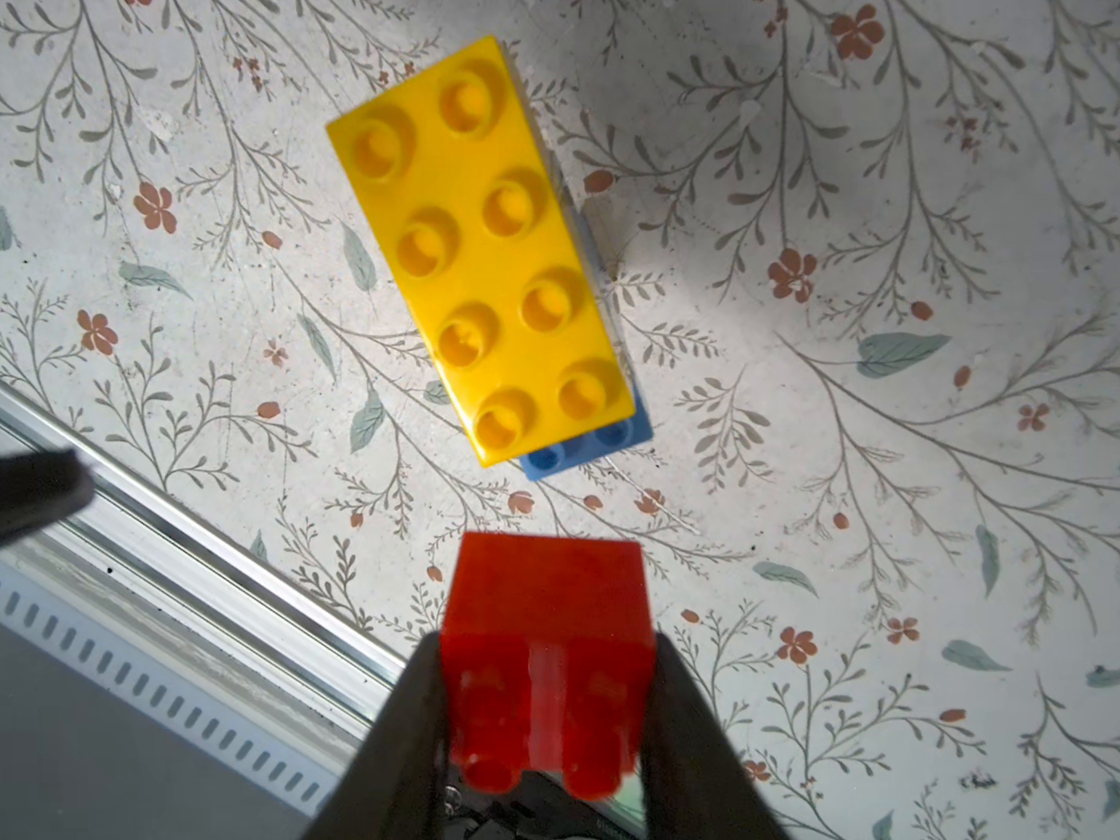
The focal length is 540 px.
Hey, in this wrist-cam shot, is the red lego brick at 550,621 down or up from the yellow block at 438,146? down
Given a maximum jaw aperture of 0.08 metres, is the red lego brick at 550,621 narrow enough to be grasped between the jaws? Yes
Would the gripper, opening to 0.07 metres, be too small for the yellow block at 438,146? No
